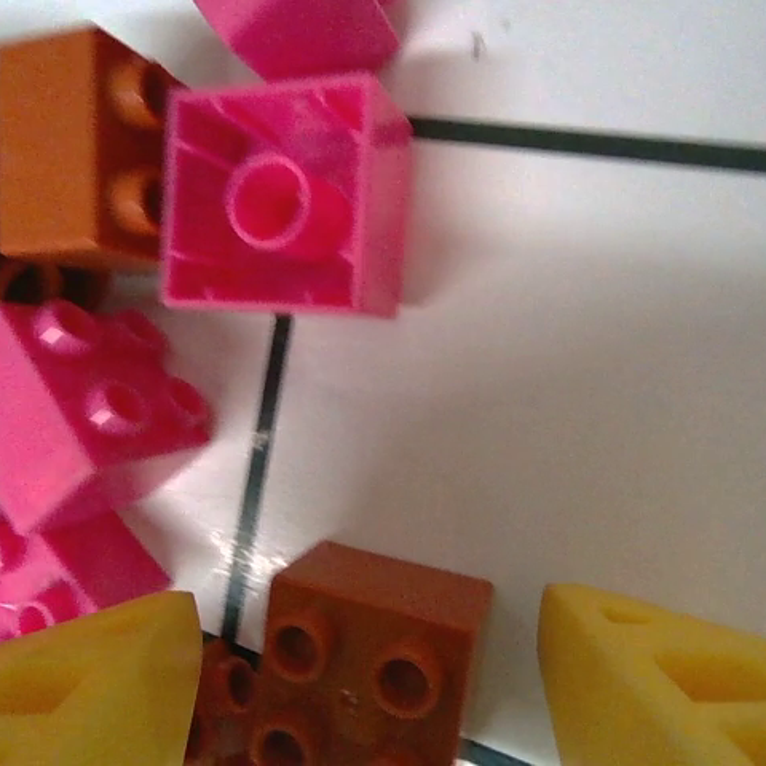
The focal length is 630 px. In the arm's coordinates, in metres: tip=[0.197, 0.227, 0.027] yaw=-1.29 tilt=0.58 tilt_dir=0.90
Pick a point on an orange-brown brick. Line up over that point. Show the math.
Orange-brown brick: pixel (369, 655)
Where the gripper would land: (366, 622)
Gap right in the image ≈ 0.002 m
Gap up in the image ≈ -0.003 m
Image right, in the arm's axes = (cos(yaw), sin(yaw)) = (cos(-1.29), sin(-1.29)) = (0.277, -0.961)
Image up, in the arm's axes = (-sin(yaw), cos(yaw)) = (0.961, 0.277)
Move = gap right × image right + gap up × image up = 0.002 × (0.277, -0.961) + (-0.003) × (0.961, 0.277) = (-0.002, -0.003) m
Goal = tip + move = (0.197, 0.227) + (-0.002, -0.003) = (0.195, 0.224) m
Length of the move = √((-0.002)² + (-0.003)²) = 0.004 m
Lined up before moving (within 0.02 m)? 0.004 < 0.02, so yes
